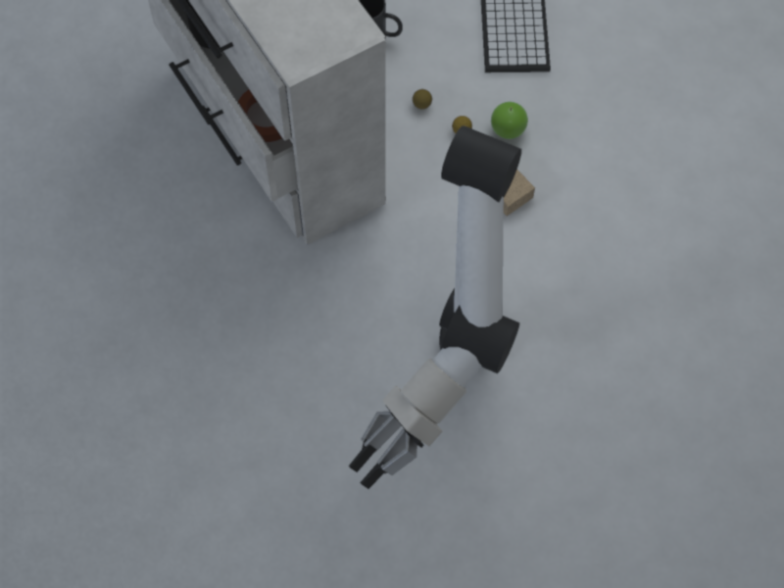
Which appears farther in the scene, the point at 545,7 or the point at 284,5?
the point at 545,7

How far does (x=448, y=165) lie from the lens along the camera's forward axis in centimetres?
181.1

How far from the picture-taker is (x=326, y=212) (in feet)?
8.076

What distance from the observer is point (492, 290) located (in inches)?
73.39

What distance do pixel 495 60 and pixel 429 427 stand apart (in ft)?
3.440

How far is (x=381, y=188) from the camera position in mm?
2505

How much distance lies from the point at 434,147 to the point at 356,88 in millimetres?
463

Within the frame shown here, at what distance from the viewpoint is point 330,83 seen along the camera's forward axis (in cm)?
213.0

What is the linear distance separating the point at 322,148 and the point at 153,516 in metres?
0.682

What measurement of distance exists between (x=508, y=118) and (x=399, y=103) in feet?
0.749

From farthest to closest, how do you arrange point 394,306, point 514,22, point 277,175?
point 514,22
point 394,306
point 277,175

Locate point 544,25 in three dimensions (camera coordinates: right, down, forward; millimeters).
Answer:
(306, -539, 2734)

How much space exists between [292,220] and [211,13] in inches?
16.49

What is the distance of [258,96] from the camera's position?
2238 mm

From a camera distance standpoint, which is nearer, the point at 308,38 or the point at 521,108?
the point at 308,38

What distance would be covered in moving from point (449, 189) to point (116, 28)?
765 mm

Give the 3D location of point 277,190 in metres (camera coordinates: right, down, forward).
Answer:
(-0.197, -0.178, 2.343)

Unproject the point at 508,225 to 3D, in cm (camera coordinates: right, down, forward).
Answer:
(21.7, -12.7, 254.3)

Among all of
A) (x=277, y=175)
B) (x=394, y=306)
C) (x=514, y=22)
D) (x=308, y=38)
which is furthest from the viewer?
(x=514, y=22)

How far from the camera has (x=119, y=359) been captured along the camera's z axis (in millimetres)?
2419

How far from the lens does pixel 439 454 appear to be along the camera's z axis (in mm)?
2340

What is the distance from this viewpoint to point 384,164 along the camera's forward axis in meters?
2.436

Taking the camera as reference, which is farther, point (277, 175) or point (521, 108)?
point (521, 108)
